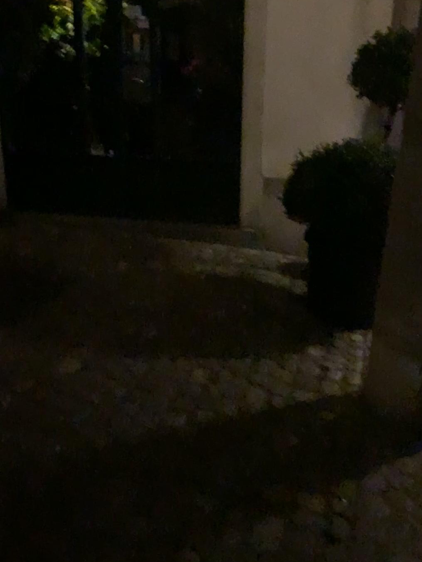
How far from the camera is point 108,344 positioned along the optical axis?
326 cm

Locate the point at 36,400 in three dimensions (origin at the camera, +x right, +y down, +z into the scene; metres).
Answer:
(-0.71, 0.48, 2.74)

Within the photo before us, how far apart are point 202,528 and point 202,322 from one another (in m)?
1.57

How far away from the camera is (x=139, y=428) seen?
2.58 m

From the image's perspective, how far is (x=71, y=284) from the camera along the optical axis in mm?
3968

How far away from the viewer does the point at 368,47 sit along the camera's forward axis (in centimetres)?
379

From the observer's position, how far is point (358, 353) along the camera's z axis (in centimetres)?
332

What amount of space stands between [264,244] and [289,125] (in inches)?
33.4

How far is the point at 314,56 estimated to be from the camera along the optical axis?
13.9 feet

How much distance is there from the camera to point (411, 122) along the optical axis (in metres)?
2.34

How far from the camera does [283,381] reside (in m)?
3.01

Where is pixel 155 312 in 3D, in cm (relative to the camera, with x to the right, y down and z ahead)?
(-30, 17, 364)

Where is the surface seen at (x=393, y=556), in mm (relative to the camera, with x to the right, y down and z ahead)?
(549, 833, 2001)

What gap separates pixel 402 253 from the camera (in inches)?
97.8
